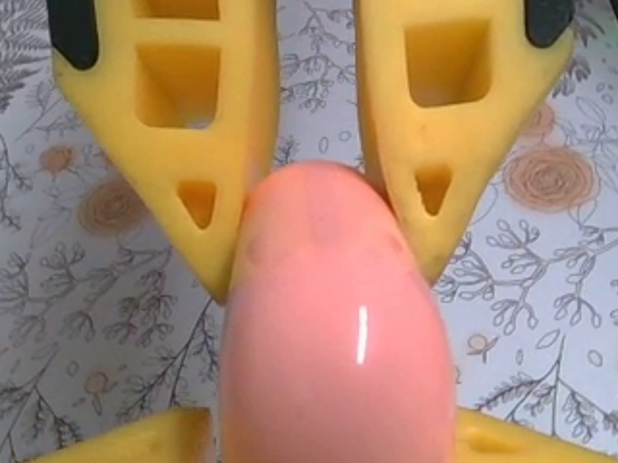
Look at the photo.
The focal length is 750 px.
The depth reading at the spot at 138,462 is 76 mm.
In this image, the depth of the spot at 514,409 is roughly 268 mm.
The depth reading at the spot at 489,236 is 317 mm.
